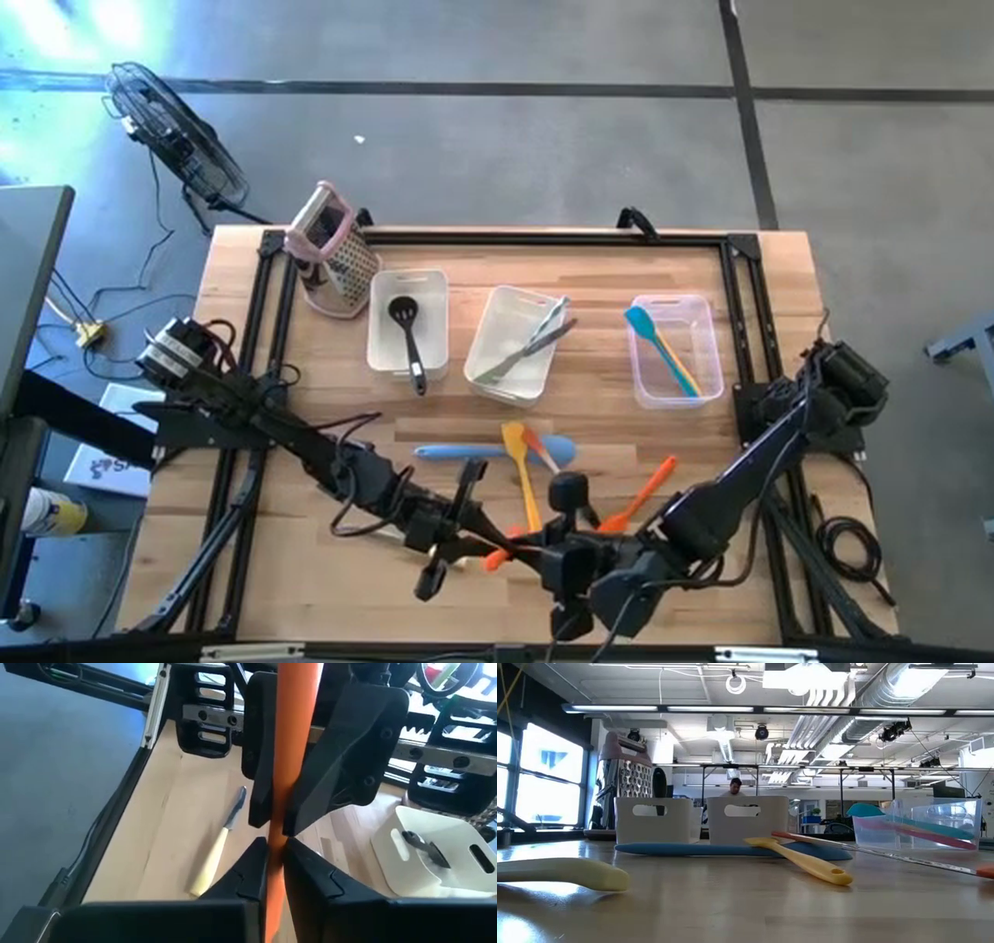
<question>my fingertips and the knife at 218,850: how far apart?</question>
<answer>about 25 cm</answer>
